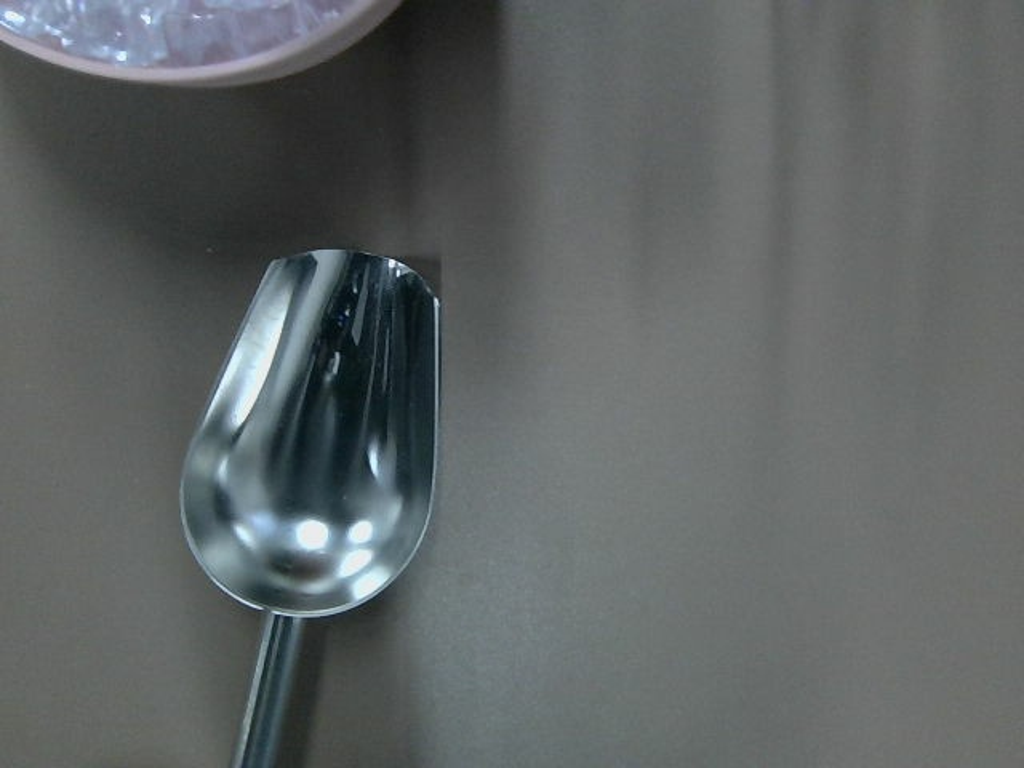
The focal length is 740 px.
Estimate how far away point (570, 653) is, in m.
0.348
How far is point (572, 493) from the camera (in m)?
0.338
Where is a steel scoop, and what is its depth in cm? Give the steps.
Location: (308, 479)
Edges: (182, 502), (428, 516)
Span in the image = √((428 − 182)² + (516 − 502)²) = 246 px
Real span ≈ 9.6 cm
Distance from the camera = focal length × real span / span in the image = 740 × 9.6 / 246 = 28.9 cm
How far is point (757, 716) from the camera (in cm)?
35.6
